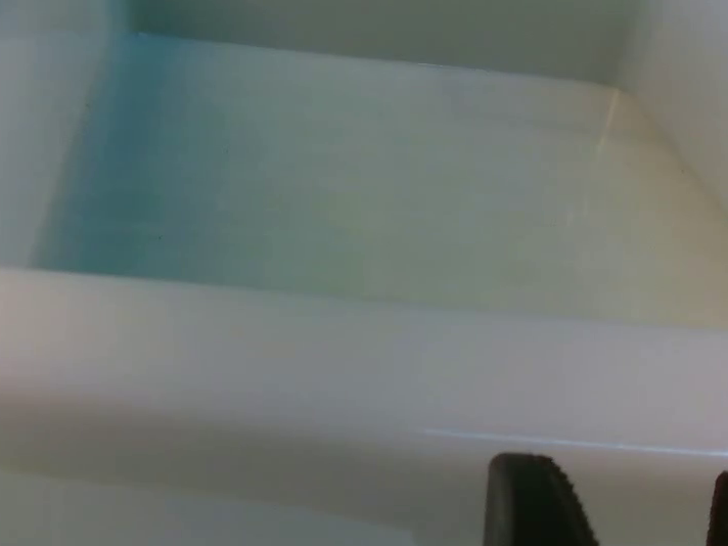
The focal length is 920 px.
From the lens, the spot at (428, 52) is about 59.2cm away.
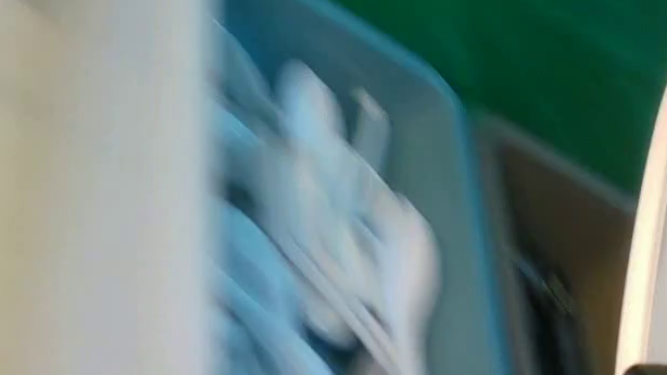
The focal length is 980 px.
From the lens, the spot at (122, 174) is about 43.3cm away.
